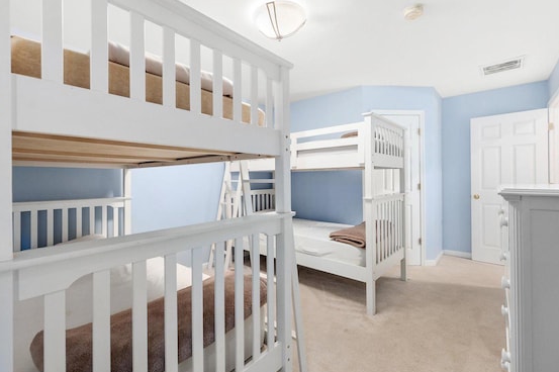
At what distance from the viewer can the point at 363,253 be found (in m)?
2.33

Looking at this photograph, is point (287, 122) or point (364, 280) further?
point (364, 280)

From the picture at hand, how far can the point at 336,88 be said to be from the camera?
358 centimetres

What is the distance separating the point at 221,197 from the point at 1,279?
2.69 meters

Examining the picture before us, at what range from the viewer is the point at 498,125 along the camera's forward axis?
357cm

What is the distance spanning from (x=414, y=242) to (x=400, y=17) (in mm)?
2625

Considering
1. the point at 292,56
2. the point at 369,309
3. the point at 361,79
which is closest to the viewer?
the point at 369,309

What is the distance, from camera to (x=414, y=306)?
235 centimetres

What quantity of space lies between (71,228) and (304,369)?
210 cm

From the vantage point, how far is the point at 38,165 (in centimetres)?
190

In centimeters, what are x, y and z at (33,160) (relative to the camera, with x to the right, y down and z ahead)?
(-147, -16, 154)

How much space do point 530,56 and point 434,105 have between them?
1025mm

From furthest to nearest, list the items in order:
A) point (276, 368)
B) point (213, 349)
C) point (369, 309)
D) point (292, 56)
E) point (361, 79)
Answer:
point (361, 79) → point (292, 56) → point (369, 309) → point (276, 368) → point (213, 349)

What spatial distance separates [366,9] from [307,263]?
2.15 metres

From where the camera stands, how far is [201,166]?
326cm

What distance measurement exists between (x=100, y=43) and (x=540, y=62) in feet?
12.9

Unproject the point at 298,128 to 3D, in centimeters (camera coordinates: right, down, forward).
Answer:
(29, -88, 414)

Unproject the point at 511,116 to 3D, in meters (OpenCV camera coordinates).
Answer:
(2.88, -0.87, 3.48)

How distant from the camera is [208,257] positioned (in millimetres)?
3426

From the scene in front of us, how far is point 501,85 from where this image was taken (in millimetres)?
3540

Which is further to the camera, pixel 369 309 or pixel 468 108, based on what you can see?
pixel 468 108

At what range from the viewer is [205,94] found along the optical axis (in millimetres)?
1003

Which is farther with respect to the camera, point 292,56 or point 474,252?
point 474,252
